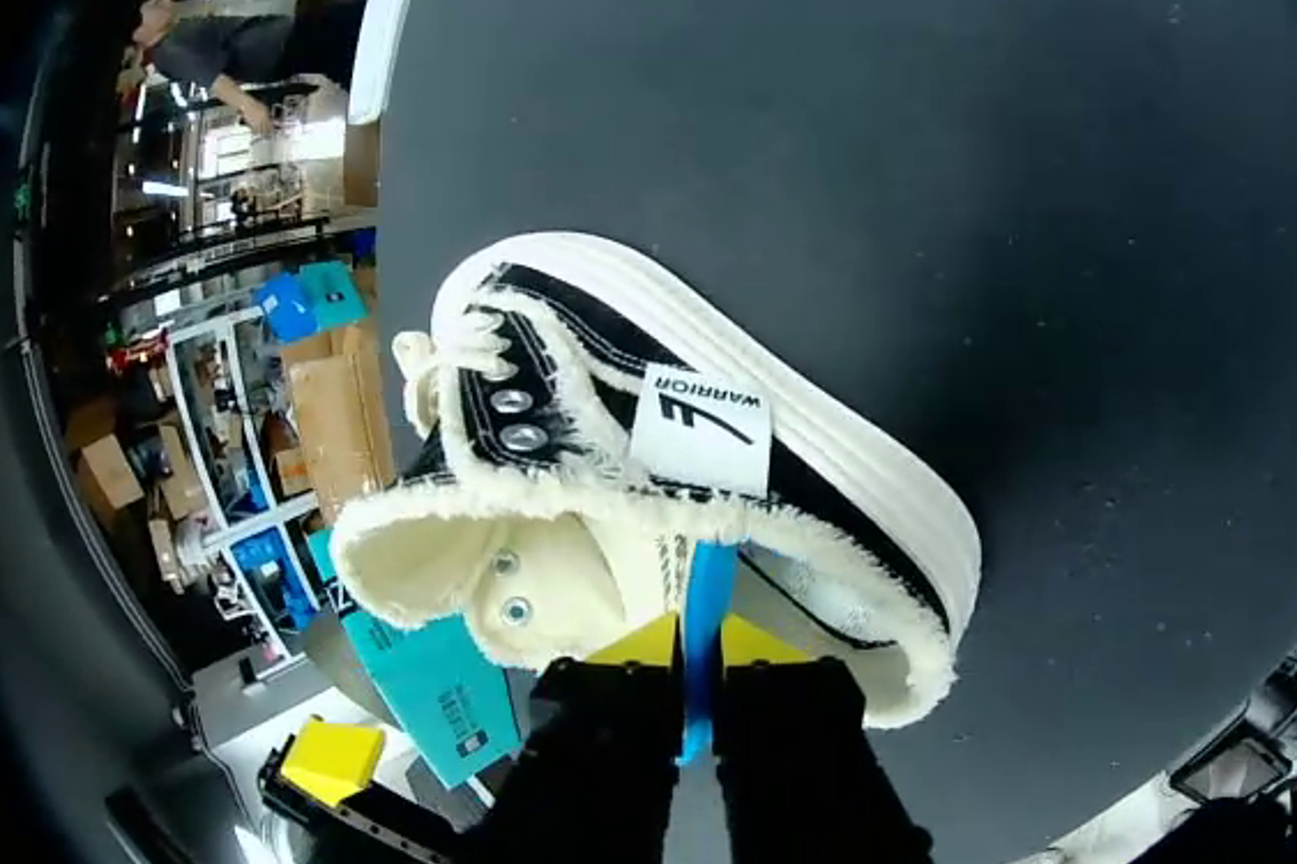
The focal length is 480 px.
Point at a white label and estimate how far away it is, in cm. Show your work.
Pixel: (701, 427)
Endpoints: (635, 416), (771, 443)
Size in the image = sqrt((771 - 635)^2 + (443 - 416)^2) = 139 px
Physical size ≈ 3.3 cm
Distance = focal length * physical size / size in the image = 480 * 3.3 / 139 = 11.4 cm
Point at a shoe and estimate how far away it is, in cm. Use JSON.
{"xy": [549, 321], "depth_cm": 14.9}
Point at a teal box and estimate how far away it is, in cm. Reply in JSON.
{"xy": [445, 692], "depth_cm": 40.9}
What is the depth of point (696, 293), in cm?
16.9
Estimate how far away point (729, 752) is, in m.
0.06
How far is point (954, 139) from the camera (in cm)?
9.9
